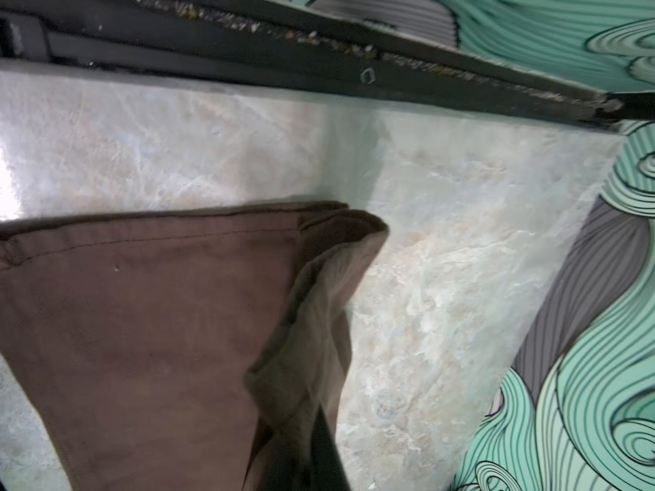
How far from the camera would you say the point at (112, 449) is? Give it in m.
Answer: about 0.191 m
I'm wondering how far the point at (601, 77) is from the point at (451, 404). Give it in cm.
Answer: about 48.3 cm
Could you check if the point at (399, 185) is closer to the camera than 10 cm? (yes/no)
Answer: no
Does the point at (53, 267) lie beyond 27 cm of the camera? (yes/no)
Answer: no
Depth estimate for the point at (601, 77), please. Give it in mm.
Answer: about 351 mm
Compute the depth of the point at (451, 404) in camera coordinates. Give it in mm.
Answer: about 514 mm
